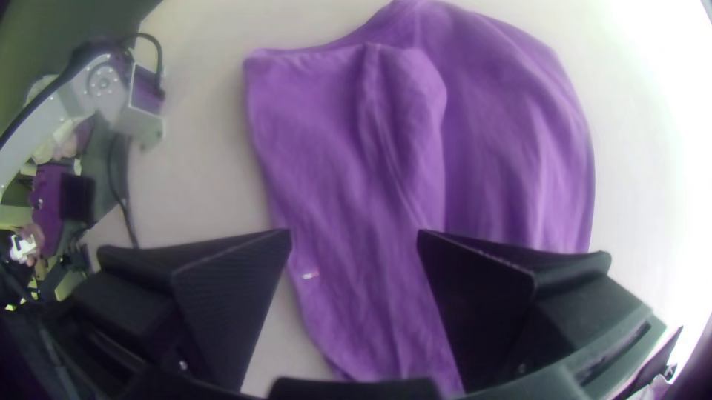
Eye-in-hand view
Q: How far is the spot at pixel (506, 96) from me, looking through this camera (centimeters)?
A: It's 14.7 cm away.
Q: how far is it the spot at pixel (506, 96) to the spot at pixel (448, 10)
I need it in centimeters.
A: That's roughly 8.1 cm.
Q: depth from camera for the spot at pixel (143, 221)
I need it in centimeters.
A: It's about 23.0 cm away.
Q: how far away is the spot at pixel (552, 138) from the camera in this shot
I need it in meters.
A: Somewhere near 0.137 m.
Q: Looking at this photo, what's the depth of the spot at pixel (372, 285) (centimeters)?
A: It's 15.3 cm away.
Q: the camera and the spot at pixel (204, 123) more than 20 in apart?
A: Nope
